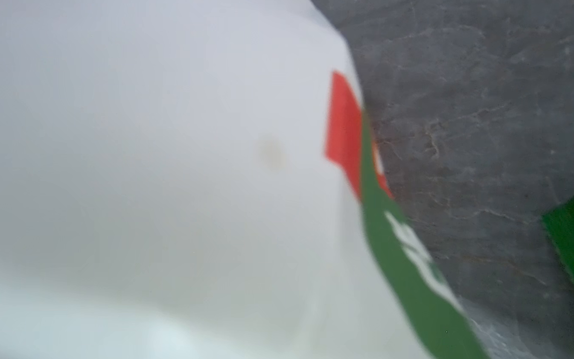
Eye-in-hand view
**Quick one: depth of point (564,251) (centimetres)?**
12.9 centimetres

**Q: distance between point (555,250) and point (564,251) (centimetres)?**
0.6 centimetres

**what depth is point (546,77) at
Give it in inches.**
5.9 inches

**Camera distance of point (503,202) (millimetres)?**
149 millimetres

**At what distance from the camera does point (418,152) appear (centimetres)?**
17.9 centimetres

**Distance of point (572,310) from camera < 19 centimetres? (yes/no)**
yes

